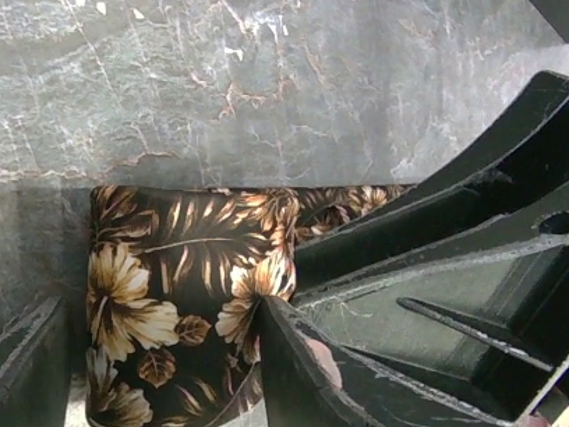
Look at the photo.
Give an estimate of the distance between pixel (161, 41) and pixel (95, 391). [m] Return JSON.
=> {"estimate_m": 0.102}
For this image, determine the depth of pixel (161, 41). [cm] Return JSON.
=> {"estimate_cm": 17.6}
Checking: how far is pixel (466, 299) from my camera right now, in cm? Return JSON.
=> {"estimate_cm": 19.2}
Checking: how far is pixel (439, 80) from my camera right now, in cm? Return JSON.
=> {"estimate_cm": 36.4}
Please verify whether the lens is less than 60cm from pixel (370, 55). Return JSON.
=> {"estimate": true}
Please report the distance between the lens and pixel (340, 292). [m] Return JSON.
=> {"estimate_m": 0.179}
